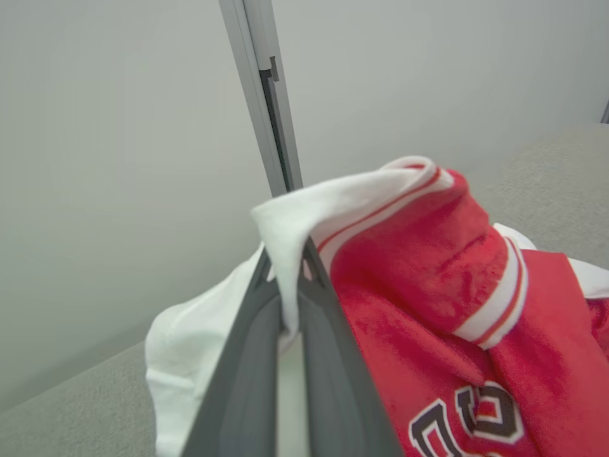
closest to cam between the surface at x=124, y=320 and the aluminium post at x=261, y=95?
the aluminium post at x=261, y=95

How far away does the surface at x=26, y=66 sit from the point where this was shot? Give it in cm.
Roughly 32.2 centimeters.

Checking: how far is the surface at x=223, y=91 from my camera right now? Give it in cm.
Somewhere near 42.4 centimeters.

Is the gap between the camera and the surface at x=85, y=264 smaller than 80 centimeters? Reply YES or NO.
YES

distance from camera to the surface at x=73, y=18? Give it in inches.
Roughly 12.5 inches.

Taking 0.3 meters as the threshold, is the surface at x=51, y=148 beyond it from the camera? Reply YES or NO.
YES

